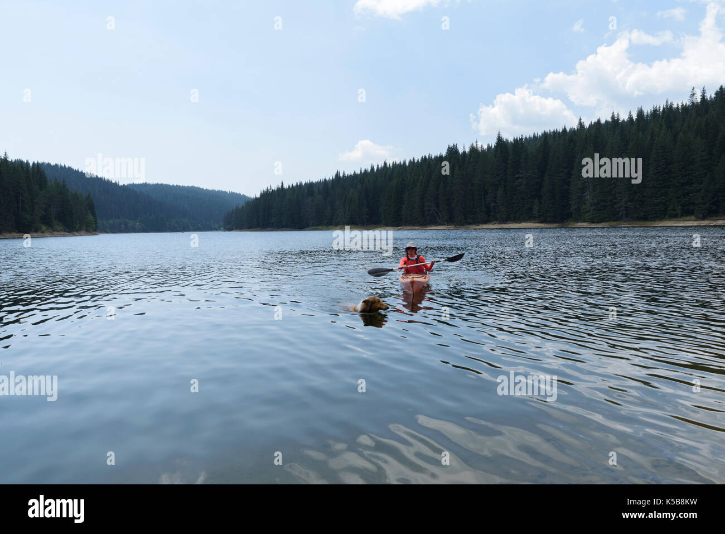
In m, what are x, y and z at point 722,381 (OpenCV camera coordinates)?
(6.89, 2.20, 7.91)

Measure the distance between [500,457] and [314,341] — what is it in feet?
23.7

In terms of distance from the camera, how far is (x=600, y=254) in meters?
36.3

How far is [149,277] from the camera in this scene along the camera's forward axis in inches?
1176

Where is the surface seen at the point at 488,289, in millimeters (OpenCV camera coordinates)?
(6166, 1121, 20250)

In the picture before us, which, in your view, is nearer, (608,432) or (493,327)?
(608,432)

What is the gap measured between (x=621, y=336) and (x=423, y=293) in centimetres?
973

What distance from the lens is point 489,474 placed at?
525 cm

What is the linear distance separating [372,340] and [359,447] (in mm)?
6108

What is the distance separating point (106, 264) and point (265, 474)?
4125 cm

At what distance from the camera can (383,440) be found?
6.19 m

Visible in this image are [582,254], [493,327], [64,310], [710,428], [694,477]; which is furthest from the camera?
[582,254]

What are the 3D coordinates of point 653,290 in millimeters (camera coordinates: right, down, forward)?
(12851, 1035, 18250)

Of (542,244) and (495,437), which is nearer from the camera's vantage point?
(495,437)

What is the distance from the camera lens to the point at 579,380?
8.30 m

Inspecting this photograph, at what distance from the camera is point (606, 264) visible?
2867cm

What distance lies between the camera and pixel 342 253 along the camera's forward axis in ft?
174

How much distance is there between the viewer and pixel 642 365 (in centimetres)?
900

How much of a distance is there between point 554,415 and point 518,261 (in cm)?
2804

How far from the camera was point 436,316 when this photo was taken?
14.9 m

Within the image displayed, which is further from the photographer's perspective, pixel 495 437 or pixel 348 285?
pixel 348 285

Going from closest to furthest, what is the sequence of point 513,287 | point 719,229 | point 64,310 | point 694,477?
point 694,477 → point 64,310 → point 513,287 → point 719,229

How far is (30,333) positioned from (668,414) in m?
17.1
